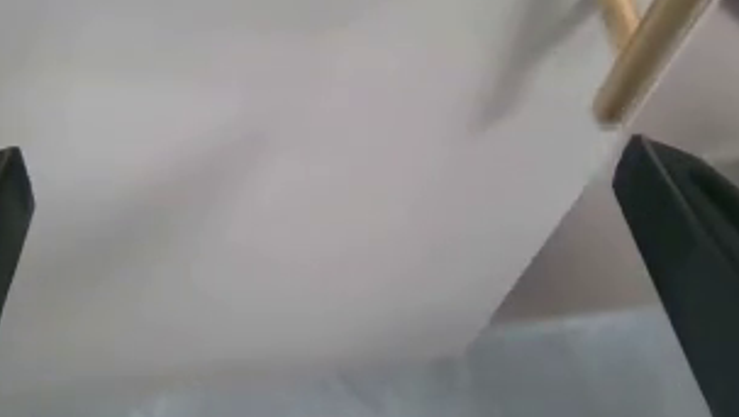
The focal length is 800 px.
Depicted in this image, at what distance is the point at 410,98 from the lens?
0.29 meters

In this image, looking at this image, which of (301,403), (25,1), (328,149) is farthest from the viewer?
(301,403)

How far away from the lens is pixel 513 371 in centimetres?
73.0

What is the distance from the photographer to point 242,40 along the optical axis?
239 mm

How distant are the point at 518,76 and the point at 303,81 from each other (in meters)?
0.08

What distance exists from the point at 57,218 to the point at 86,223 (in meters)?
0.01

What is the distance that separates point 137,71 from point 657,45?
14.9 cm

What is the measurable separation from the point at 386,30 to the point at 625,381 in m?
0.57

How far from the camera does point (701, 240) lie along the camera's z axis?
0.370 feet

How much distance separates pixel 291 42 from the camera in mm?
245

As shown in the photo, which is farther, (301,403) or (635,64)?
(301,403)

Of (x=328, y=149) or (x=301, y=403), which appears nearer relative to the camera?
(x=328, y=149)

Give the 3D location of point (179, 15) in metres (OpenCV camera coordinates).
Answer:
(-0.055, -0.056, 0.224)

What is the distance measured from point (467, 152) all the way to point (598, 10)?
0.09m

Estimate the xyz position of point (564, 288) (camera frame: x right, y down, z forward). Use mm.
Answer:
(148, 62, 640)

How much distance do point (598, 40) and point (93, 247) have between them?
0.23 m

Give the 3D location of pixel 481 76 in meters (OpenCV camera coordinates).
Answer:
(0.038, -0.046, 0.284)

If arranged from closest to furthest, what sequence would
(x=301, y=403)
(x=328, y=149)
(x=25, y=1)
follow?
(x=25, y=1) < (x=328, y=149) < (x=301, y=403)

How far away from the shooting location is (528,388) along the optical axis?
2.383 ft

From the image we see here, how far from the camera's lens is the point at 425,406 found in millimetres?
712

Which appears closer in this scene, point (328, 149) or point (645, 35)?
point (645, 35)

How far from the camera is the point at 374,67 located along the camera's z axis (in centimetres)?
26.7

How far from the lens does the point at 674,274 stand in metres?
0.12
